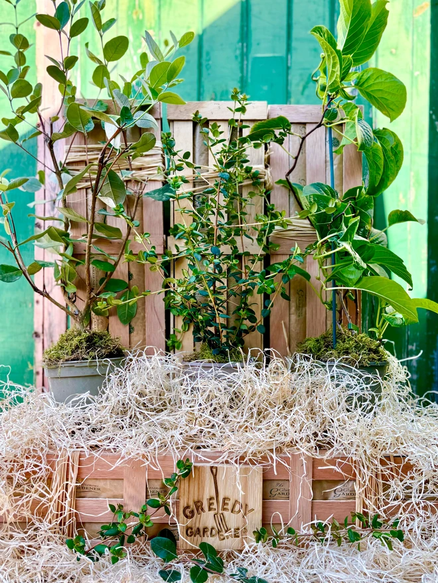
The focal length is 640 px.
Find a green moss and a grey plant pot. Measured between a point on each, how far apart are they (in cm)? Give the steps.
Green moss: pixel (344, 348), depth ≈ 90.0 cm
Grey plant pot: pixel (79, 377), depth ≈ 88.1 cm
Difference across the image ≈ 37.2 cm
Depth difference = 90.0 - 88.1 = 1.9 cm
Distance = √(difference across the image² + depth difference²) = √(37.2² + 1.9²) = 37.2 cm
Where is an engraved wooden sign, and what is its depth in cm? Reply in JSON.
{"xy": [219, 506], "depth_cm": 79.1}
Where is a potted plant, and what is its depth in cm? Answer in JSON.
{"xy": [221, 242], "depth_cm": 93.1}
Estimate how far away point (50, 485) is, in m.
0.812
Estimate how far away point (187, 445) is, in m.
0.813
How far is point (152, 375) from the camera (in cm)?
86.5
